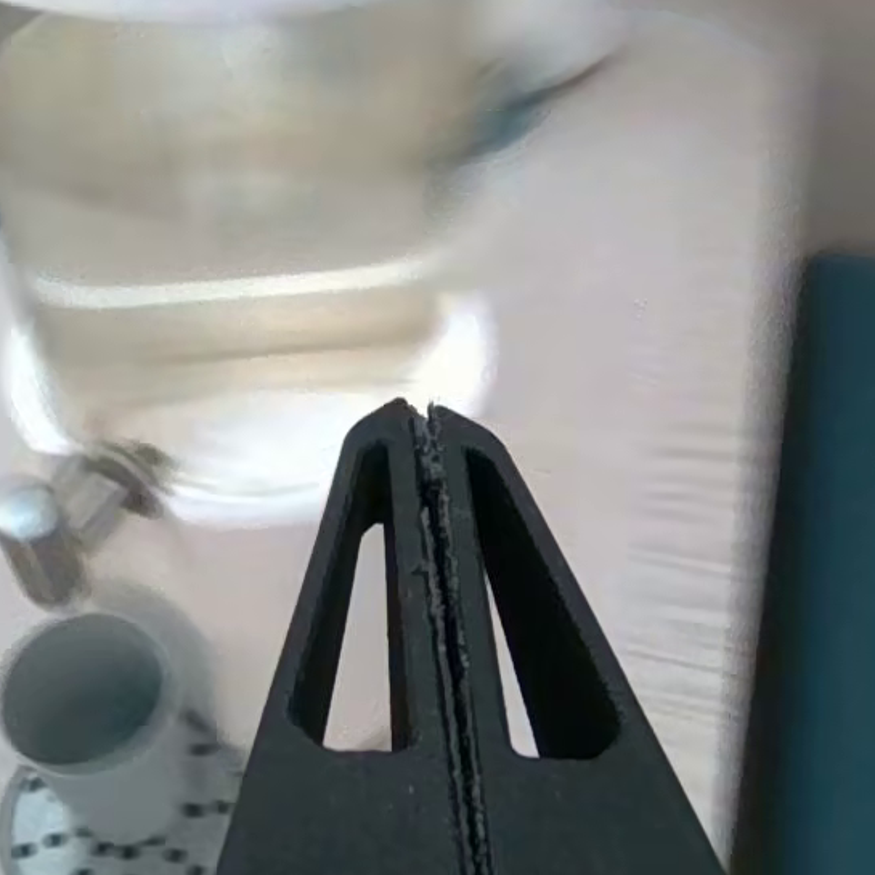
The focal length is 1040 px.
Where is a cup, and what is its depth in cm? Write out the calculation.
Pixel: (87, 692)
Opposite edges: (46, 781), (170, 663)
Apparent size = sqrt((170 - 46)^2 + (781 - 663)^2) = 171 px
Physical size: about 7.0 cm
Depth = focal length * physical size / apparent size = 1040 * 7.0 / 171 = 42.6 cm
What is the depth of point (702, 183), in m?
0.933
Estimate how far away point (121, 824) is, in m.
0.483
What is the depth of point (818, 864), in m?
0.824
